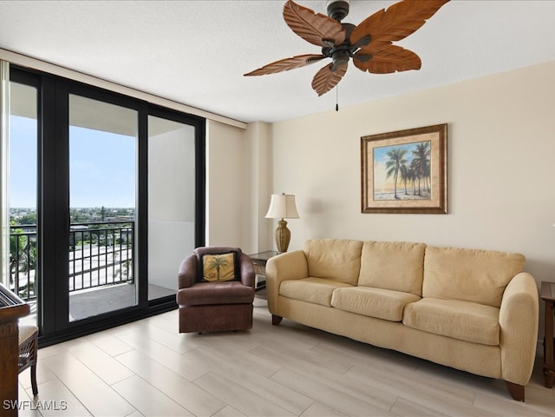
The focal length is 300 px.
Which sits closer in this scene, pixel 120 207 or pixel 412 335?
pixel 412 335

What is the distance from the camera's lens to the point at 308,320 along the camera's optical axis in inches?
115

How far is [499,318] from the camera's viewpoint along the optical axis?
2049mm

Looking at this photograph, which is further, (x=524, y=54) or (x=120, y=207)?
(x=120, y=207)

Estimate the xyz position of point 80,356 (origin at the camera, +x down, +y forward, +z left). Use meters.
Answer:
(1.24, 2.52, 1.66)

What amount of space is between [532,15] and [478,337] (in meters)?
2.16

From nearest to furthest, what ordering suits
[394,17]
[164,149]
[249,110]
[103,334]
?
[394,17]
[103,334]
[249,110]
[164,149]

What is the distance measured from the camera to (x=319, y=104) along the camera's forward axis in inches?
145

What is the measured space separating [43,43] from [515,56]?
12.5 feet

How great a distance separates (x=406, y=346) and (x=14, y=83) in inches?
159

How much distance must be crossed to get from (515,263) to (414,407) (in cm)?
150

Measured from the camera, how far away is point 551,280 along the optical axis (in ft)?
8.44

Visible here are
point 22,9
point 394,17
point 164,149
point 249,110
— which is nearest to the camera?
point 394,17

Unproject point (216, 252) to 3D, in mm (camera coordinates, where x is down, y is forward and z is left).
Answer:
(513, 3502, 716)

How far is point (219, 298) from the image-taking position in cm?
293

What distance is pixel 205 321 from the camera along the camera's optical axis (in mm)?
2914

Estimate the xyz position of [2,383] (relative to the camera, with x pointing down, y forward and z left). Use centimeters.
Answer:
(62, 106, 98)

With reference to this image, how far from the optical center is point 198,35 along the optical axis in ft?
7.20

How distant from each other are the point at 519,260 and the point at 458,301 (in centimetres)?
62

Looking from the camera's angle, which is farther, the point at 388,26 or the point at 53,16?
the point at 53,16

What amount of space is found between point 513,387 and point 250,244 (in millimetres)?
3289

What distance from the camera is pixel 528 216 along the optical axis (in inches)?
105

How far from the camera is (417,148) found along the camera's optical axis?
10.6 feet
